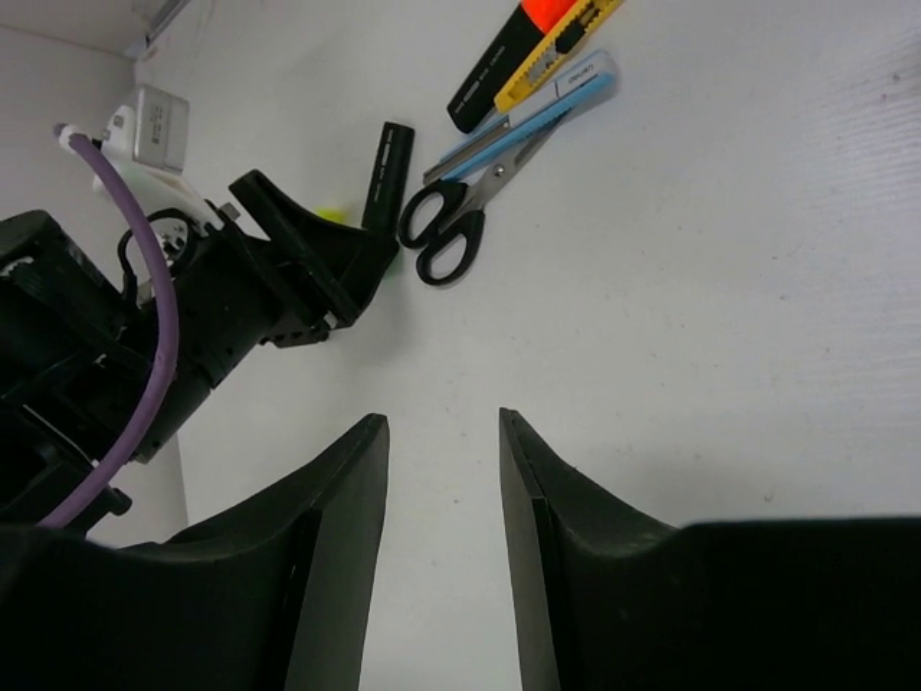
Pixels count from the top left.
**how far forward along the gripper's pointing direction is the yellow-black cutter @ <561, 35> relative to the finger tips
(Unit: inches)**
about 9.1 inches

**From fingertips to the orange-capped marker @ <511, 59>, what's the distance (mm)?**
about 241 millimeters

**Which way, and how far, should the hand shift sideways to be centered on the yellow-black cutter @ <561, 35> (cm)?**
right by 5.7 centimeters

